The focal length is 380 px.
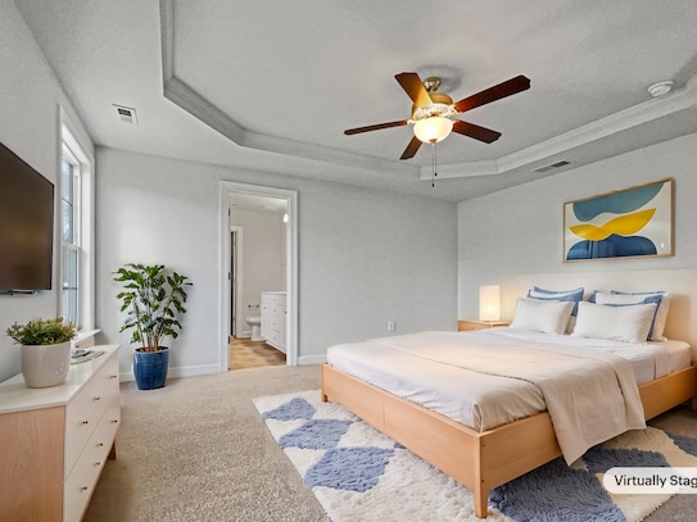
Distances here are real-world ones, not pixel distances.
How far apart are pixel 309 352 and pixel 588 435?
10.5 feet

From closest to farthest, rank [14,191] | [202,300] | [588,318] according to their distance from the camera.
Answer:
[14,191]
[588,318]
[202,300]

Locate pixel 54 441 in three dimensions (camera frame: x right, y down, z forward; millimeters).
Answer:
(-1029, 633, 1317)

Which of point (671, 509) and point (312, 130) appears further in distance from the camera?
point (312, 130)

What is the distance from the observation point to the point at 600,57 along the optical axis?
2.48 m

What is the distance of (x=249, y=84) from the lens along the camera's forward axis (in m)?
2.81

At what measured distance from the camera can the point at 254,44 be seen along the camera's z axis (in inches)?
91.7

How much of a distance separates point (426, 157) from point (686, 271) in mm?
2646

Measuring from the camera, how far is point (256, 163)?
4.26 m

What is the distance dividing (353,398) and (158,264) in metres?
2.61

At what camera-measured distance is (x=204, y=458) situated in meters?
2.29

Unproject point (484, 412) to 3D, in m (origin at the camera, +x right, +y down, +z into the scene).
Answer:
(0.64, 0.72, 1.83)

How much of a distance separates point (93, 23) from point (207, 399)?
2.84m

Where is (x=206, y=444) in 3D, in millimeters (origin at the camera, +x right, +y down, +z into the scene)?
(-933, 1198, 2481)

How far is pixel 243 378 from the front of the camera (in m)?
4.06

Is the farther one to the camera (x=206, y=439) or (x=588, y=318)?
(x=588, y=318)

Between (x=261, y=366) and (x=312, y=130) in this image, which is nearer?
(x=312, y=130)

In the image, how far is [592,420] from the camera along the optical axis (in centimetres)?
224

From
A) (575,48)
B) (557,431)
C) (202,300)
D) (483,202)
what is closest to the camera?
(557,431)

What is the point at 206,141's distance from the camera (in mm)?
3618

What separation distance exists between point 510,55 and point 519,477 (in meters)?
2.51

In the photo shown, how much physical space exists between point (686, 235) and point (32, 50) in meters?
5.04

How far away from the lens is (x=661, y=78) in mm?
2747
